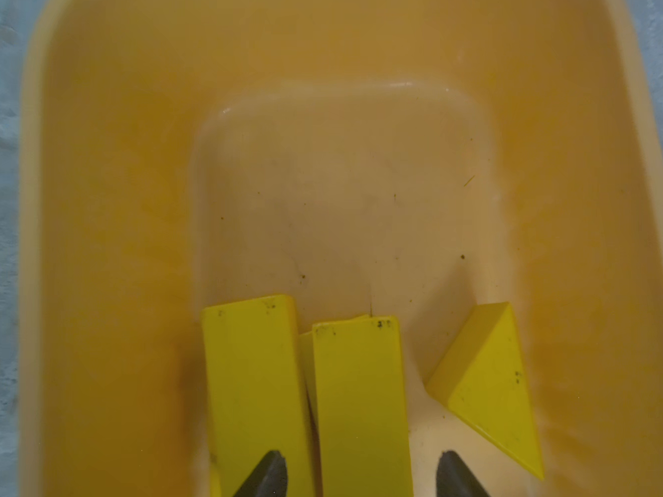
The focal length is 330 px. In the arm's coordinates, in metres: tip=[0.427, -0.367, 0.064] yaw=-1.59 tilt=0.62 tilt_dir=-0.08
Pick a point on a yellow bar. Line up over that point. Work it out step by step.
Yellow bar: pixel (359, 399)
Where the gripper would land: (363, 456)
Offset right in the image ≈ -0.001 m
Offset up in the image ≈ 0.016 m
Image right, in the arm's axes = (cos(yaw), sin(yaw)) = (cos(-1.59), sin(-1.59)) = (-0.019, -1.000)
Image up, in the arm's axes = (-sin(yaw), cos(yaw)) = (1.000, -0.019)
Move = offset right * image right + offset up * image up = -0.001 * (-0.019, -1.000) + 0.016 * (1.000, -0.019) = (0.016, 0.001) m
New position = tip + move = (0.427, -0.367) + (0.016, 0.001) = (0.443, -0.366) m
Distance to move = sqrt(0.016^2 + 0.001^2) = 0.016 m
Lined up before the move (within 0.02 m)? 0.016 < 0.02, so yes
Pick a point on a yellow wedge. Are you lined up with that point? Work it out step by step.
Yellow wedge: pixel (487, 394)
Where the gripper would land: (363, 456)
Offset right in the image ≈ 0.043 m
Offset up in the image ≈ 0.014 m
Image right, in the arm's axes = (cos(yaw), sin(yaw)) = (cos(-1.59), sin(-1.59)) = (-0.019, -1.000)
Image up, in the arm's axes = (-sin(yaw), cos(yaw)) = (1.000, -0.019)
Move = offset right * image right + offset up * image up = 0.043 * (-0.019, -1.000) + 0.014 * (1.000, -0.019) = (0.013, -0.043) m
New position = tip + move = (0.427, -0.367) + (0.013, -0.043) = (0.440, -0.410) m
Distance to move = sqrt(0.013^2 + (-0.043)^2) = 0.045 m
Lined up (within 0.02 m)? 0.045 >= 0.02, so no
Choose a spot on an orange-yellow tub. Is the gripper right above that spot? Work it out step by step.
Orange-yellow tub: pixel (54, 220)
Where the gripper would land: (363, 456)
Offset right in the image ≈ -0.080 m
Offset up in the image ≈ 0.061 m
Image right, in the arm's axes = (cos(yaw), sin(yaw)) = (cos(-1.59), sin(-1.59)) = (-0.019, -1.000)
Image up, in the arm's axes = (-sin(yaw), cos(yaw)) = (1.000, -0.019)
Move = offset right * image right + offset up * image up = -0.080 * (-0.019, -1.000) + 0.061 * (1.000, -0.019) = (0.063, 0.079) m
New position = tip + move = (0.427, -0.367) + (0.063, 0.079) = (0.490, -0.288) m
Distance to move = sqrt(0.063^2 + 0.079^2) = 0.101 m
Lined up (within 0.02 m)? 0.101 >= 0.02, so no
